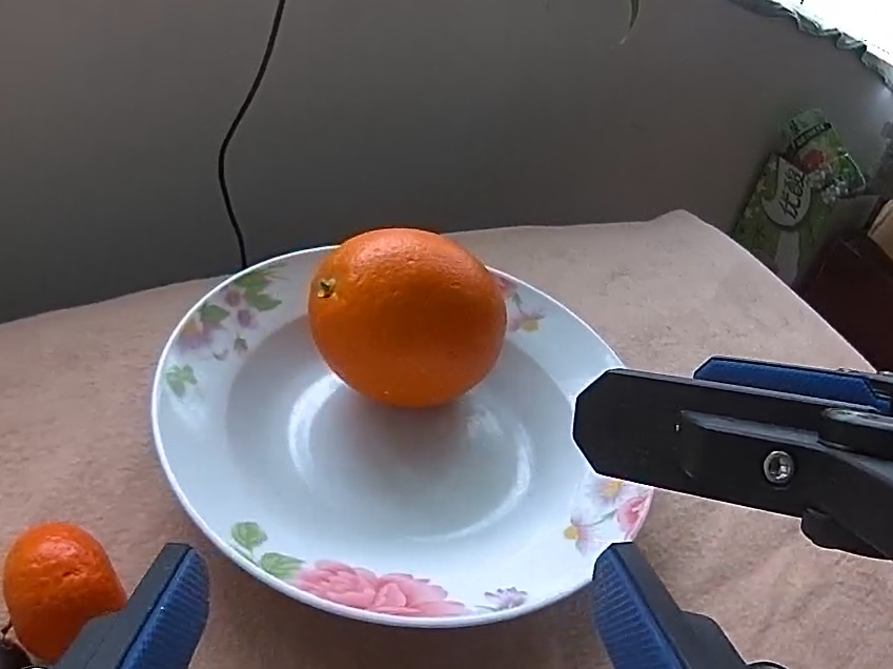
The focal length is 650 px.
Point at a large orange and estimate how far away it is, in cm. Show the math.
Location: (404, 311)
Edge pixels: (309, 318), (506, 318)
Apparent size = 506 − 309 = 197 px
Actual size ≈ 6.9 cm
Distance = focal length × actual size / apparent size = 650 × 6.9 / 197 = 22.8 cm
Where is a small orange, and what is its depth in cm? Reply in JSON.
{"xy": [59, 576], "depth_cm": 14.7}
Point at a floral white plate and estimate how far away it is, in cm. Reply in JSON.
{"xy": [468, 510], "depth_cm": 22.5}
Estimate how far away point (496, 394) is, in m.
0.266
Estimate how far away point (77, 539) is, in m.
0.158
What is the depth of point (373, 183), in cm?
48.0
